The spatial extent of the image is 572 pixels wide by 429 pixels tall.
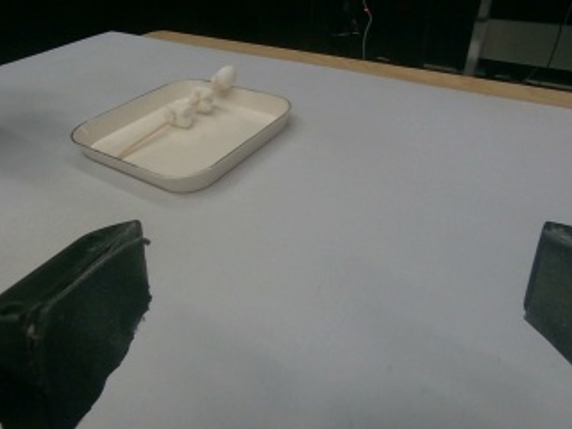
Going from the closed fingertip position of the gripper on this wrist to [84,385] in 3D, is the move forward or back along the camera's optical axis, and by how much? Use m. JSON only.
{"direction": "back", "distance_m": 0.046}

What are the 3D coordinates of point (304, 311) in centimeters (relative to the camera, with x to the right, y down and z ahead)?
(1.0, 5.0, 19.9)

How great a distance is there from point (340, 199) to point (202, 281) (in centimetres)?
10.9

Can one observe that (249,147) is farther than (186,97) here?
No

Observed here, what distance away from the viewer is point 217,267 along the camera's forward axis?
0.743 ft

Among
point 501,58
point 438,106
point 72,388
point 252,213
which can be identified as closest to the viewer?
point 72,388

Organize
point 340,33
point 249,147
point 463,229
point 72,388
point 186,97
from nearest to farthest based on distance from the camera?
point 72,388
point 463,229
point 249,147
point 186,97
point 340,33

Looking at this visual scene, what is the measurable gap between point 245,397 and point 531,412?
0.387 ft

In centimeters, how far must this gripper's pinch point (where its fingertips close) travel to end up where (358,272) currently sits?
11.2

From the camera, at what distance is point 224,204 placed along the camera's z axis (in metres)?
0.272

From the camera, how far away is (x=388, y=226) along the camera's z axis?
0.804 ft

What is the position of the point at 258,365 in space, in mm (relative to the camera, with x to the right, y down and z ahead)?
(-13, 69, 178)

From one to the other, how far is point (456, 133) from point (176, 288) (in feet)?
0.857

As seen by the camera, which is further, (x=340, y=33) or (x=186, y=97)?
(x=340, y=33)

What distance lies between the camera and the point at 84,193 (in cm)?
29.1

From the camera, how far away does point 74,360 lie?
63 mm

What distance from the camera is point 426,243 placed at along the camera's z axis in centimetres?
23.0

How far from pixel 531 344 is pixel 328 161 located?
0.605 feet

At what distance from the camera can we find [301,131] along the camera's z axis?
348 millimetres

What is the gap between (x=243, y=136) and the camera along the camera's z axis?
13.48 inches

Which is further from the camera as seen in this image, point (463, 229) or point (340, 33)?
point (340, 33)

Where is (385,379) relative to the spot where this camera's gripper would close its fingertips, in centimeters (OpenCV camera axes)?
(3.2, 6.6, 5.7)

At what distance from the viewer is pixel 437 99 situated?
1.260ft

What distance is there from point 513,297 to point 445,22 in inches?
66.21

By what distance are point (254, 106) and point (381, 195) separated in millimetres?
172

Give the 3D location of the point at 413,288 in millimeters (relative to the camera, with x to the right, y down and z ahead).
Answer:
(68, 40, 206)

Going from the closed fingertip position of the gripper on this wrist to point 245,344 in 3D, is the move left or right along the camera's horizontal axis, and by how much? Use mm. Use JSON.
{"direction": "left", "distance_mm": 31}
